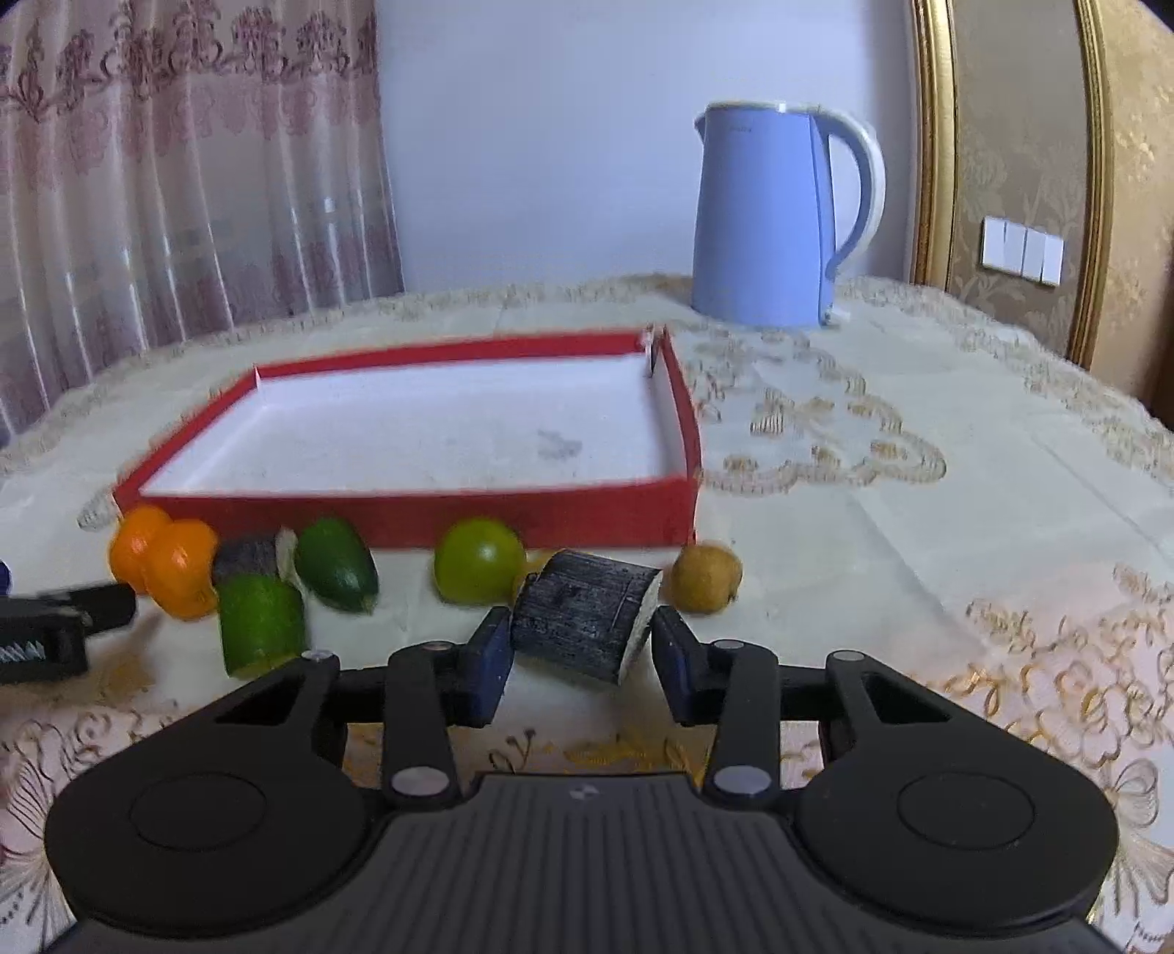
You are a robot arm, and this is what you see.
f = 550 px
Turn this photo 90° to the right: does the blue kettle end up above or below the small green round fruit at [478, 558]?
Below.

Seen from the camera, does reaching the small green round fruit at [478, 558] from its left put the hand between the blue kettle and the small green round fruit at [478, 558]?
No.

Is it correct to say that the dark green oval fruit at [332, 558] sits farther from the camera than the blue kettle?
No.

